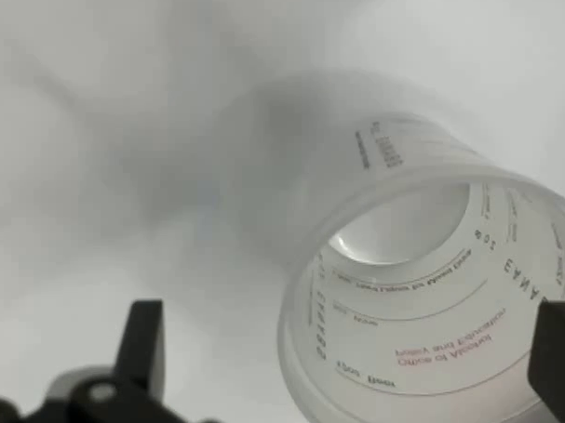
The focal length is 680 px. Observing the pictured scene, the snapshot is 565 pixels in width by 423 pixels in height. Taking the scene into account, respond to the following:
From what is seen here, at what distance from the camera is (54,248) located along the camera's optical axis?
0.299 metres

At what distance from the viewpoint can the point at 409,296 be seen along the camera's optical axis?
281mm

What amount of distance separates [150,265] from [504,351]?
0.152 meters

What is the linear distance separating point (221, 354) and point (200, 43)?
0.477 feet

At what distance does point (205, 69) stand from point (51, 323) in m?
0.141

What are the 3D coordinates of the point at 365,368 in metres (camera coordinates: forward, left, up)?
(0.234, -0.028, -0.054)

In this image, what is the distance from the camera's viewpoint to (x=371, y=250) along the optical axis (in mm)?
303

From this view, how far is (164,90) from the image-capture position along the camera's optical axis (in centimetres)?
27.5

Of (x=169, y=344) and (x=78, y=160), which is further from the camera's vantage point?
(x=169, y=344)

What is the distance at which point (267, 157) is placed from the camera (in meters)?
0.286

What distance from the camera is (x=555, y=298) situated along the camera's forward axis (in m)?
0.222

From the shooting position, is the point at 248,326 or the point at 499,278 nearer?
the point at 499,278

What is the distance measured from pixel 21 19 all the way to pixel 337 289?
164mm

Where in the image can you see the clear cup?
(440, 323)

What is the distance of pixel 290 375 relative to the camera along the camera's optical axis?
0.194 metres

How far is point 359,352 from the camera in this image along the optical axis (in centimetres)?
24.1

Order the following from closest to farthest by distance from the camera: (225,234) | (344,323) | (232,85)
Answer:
(344,323) → (232,85) → (225,234)

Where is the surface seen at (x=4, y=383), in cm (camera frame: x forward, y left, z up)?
(32.6, 13.9, -8.6)
